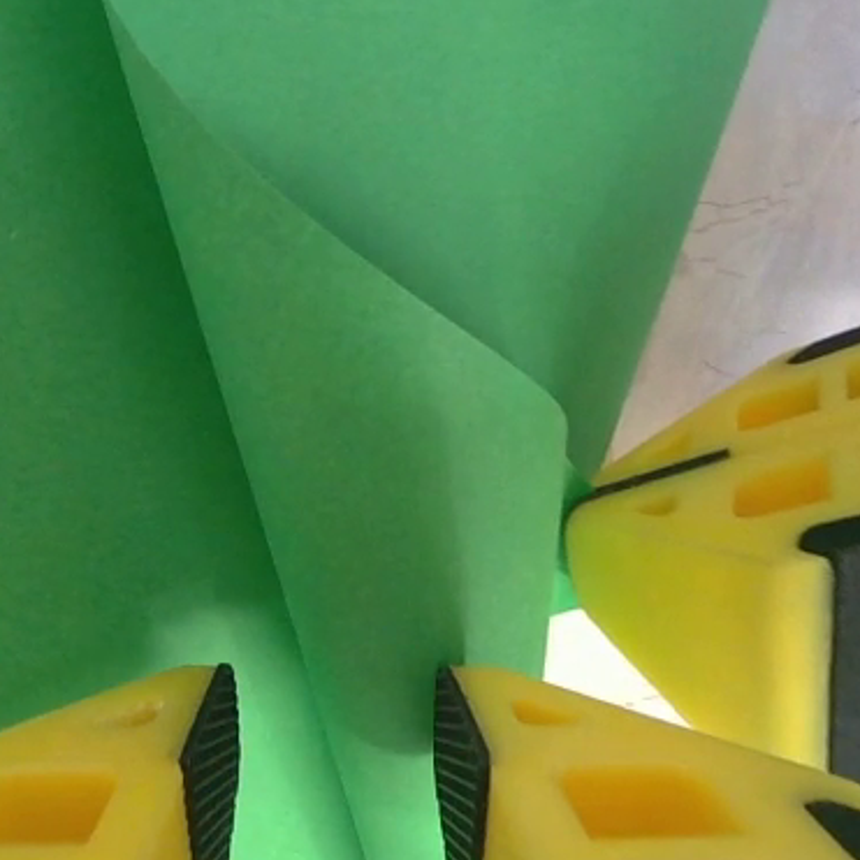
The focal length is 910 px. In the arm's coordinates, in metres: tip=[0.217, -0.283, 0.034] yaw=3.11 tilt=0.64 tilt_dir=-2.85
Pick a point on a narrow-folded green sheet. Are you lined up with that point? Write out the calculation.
Narrow-folded green sheet: pixel (323, 112)
Going straight down, the gripper lands at: (252, 641)
Offset right in the picture ≈ 0.010 m
Offset up in the picture ≈ 0.059 m
Picture right, in the arm's axes = (cos(yaw), sin(yaw)) = (cos(3.11), sin(3.11)) = (-1.000, 0.032)
Picture up, in the arm's axes = (-sin(yaw), cos(yaw)) = (-0.032, -1.000)
Move = offset right * picture right + offset up * picture up = 0.010 * (-1.000, 0.032) + 0.059 * (-0.032, -1.000) = (-0.012, -0.059) m
Target = tip + move = (0.217, -0.283) + (-0.012, -0.059) = (0.205, -0.342) m
Length of the move = sqrt((-0.012)^2 + (-0.059)^2) = 0.060 m
Lined up (within 0.02 m)? 0.060 >= 0.02, so no
